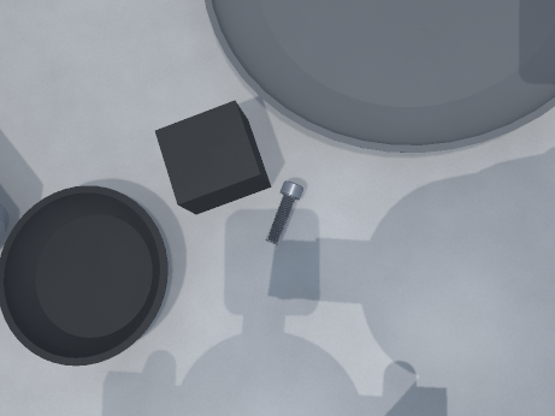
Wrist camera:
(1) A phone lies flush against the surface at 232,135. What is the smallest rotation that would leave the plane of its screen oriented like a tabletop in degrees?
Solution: 0
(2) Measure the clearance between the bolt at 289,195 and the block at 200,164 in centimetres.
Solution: 0.6
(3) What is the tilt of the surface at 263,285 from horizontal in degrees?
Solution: 0
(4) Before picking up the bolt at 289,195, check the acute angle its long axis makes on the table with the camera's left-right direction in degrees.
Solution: 68
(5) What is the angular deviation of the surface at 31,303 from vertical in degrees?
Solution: 44
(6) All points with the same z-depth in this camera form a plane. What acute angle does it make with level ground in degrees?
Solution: 14
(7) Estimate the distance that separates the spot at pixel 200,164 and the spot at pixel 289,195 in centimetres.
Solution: 4.0
